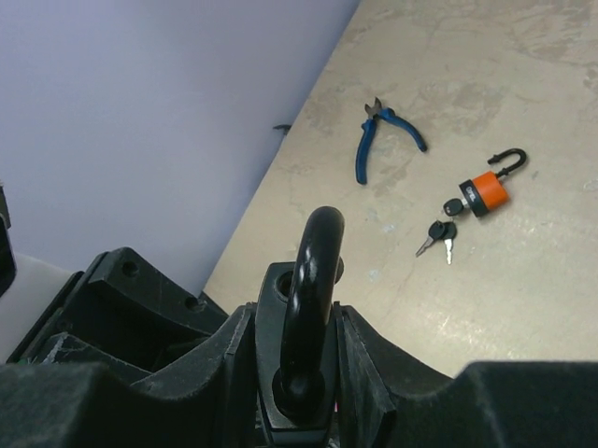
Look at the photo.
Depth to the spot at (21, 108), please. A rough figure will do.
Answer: 0.57 m
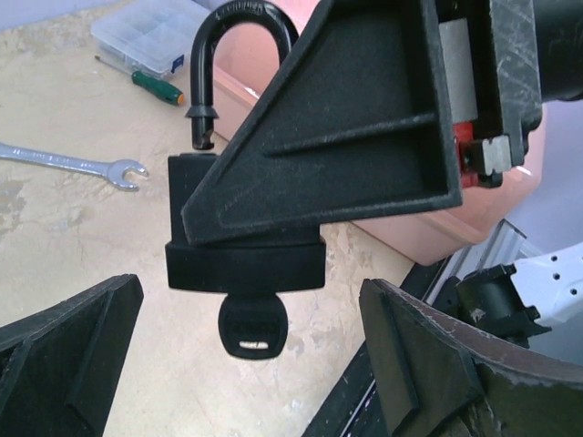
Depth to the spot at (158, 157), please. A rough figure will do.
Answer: 0.54 m
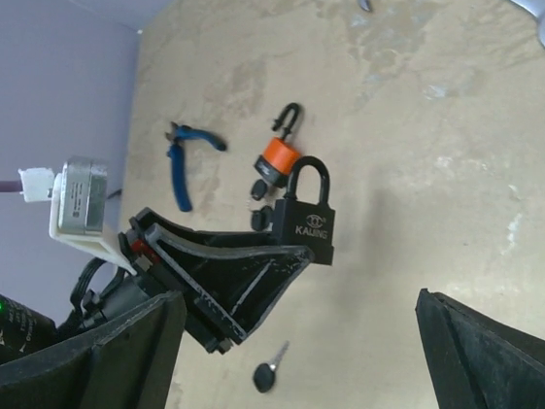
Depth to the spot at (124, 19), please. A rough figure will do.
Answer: 0.86 m
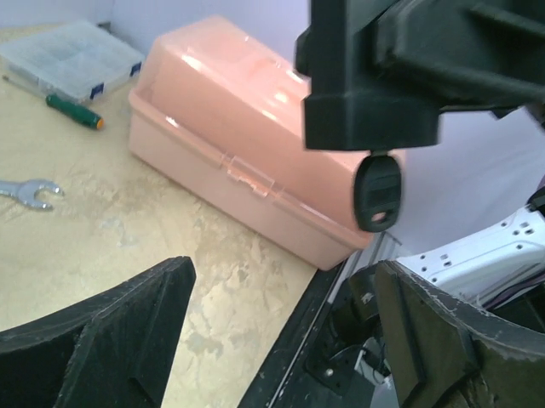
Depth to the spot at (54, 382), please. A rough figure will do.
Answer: 0.07 m
